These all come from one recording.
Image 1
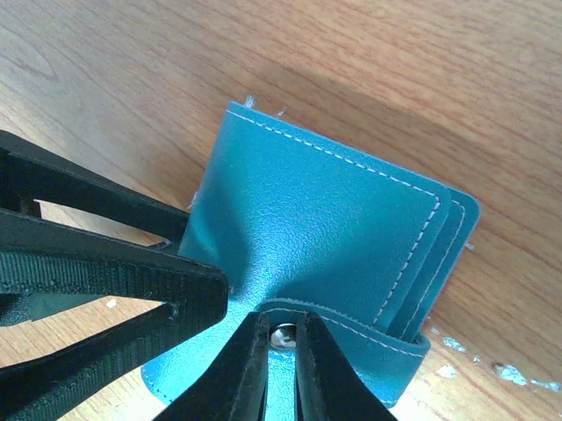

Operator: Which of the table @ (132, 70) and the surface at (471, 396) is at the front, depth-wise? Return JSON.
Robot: {"answer": "surface at (471, 396)"}
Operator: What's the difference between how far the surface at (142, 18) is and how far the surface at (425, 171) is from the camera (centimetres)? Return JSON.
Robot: {"answer_cm": 3.7}
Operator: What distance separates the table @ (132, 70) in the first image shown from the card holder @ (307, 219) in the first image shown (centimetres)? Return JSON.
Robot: {"answer_cm": 10.3}
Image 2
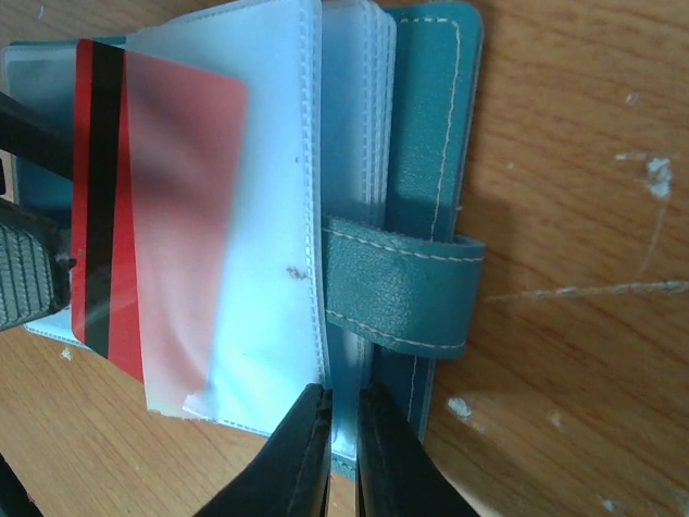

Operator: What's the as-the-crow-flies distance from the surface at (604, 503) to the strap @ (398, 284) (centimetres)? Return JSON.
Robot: {"answer_cm": 5.5}
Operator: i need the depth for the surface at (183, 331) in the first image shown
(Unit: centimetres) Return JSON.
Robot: {"answer_cm": 9.5}
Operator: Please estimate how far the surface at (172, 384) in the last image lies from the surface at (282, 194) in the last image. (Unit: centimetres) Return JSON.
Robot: {"answer_cm": 6.2}
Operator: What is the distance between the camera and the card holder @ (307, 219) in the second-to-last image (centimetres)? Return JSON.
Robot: {"answer_cm": 9.5}
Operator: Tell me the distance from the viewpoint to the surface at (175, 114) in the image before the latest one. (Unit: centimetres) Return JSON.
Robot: {"answer_cm": 13.4}
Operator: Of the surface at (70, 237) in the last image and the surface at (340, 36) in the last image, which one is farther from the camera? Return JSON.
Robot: {"answer": "surface at (70, 237) in the last image"}
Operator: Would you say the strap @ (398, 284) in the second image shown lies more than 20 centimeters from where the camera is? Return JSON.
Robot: {"answer": false}
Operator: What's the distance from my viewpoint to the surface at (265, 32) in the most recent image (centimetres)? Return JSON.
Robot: {"answer_cm": 8.0}
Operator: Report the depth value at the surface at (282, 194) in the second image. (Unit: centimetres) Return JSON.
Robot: {"answer_cm": 8.6}
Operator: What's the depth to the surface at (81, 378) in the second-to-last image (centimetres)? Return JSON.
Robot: {"answer_cm": 8.3}
